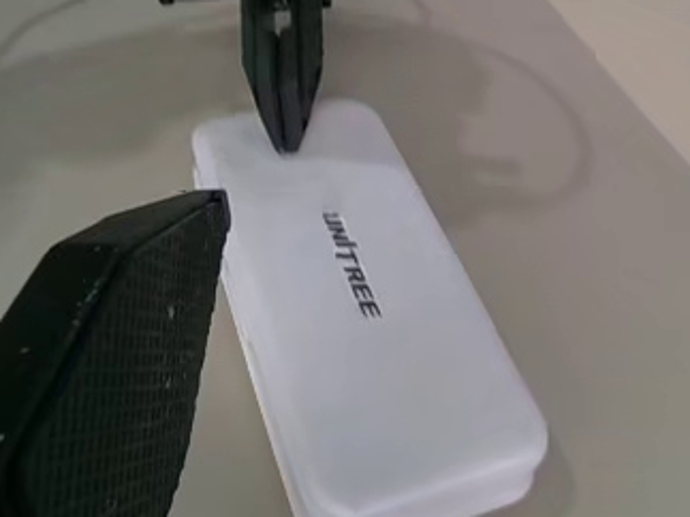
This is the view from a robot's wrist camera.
Find the depth of the spot at pixel x=481, y=377. Use cm. Use a full sentence.
The depth of the spot at pixel x=481, y=377 is 27.8 centimeters.

What depth would a depth sensor at the camera report for the spot at pixel x=315, y=58? Use cm. Use a full sentence.
The estimated depth of the spot at pixel x=315, y=58 from the camera is 34.6 centimeters.

Is the spot at pixel x=325, y=268 more distant from the camera than 70 centimeters?
No.

dist the spot at pixel x=603, y=184 to the spot at pixel x=330, y=379? Use cm. Use a full sentence.
The vector from the spot at pixel x=603, y=184 to the spot at pixel x=330, y=379 has a length of 18.5 centimeters.

